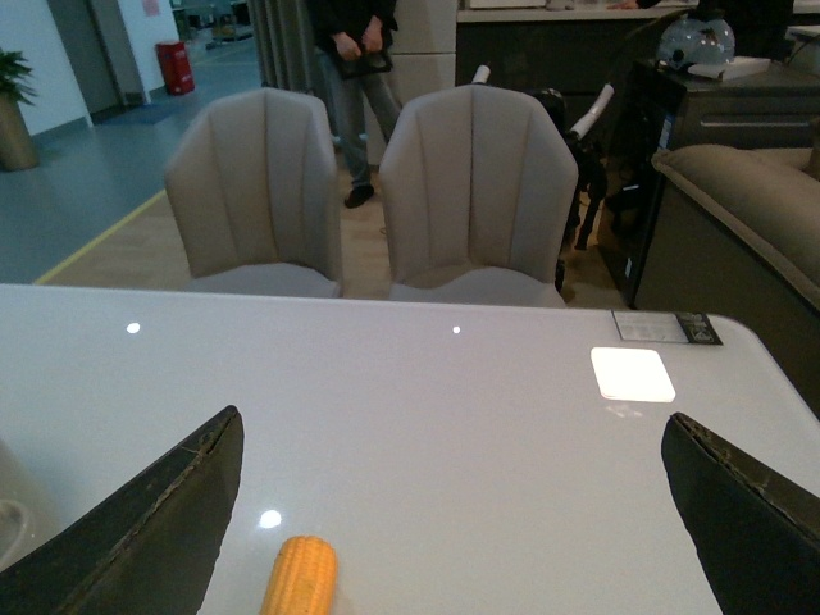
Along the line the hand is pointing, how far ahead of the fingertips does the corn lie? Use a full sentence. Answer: The approach depth from the fingertips to the corn is about 150 mm.
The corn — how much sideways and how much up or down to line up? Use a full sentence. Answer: The alignment correction needed for the corn in the tool frame is 87 mm left and 286 mm down.
